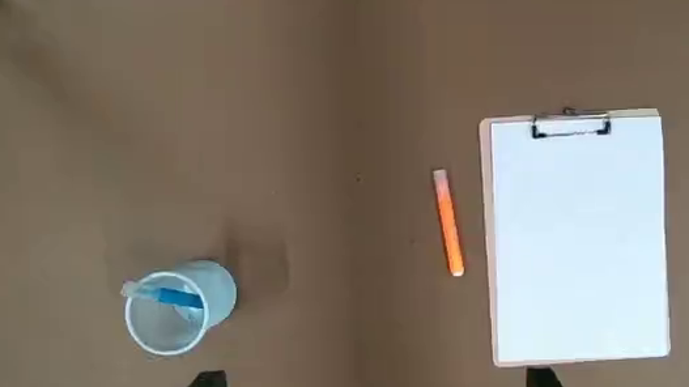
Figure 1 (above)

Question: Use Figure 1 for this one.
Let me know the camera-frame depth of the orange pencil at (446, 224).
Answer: about 62.5 cm

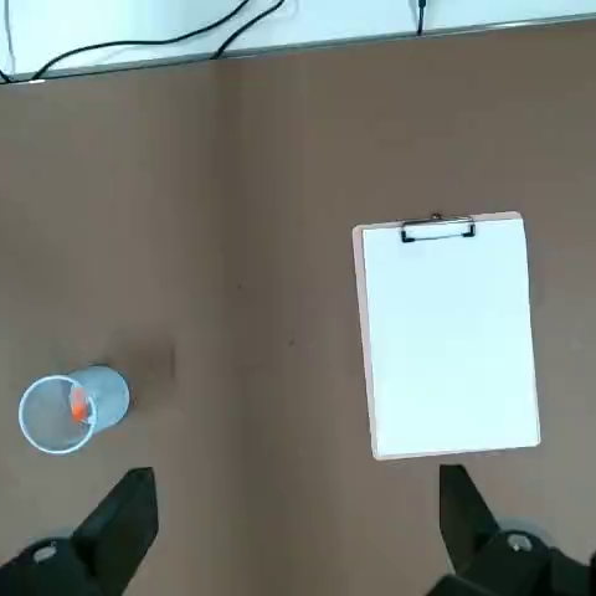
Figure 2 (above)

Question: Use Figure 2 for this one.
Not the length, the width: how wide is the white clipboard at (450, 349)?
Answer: about 22.2 cm

